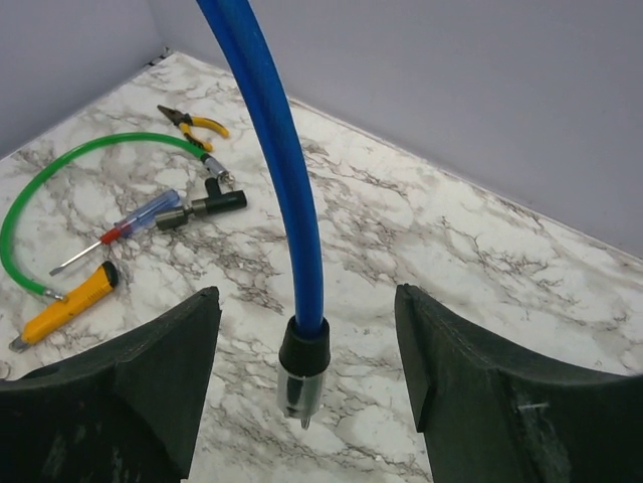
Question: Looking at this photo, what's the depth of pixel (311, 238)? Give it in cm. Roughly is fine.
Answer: ~12 centimetres

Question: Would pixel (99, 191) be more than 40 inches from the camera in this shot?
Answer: no

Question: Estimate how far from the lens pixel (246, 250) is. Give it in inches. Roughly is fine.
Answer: ~21 inches

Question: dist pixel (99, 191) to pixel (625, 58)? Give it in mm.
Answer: ~689 millimetres

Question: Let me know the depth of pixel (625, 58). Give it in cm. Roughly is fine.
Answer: ~39 centimetres

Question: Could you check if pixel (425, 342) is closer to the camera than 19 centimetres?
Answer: yes

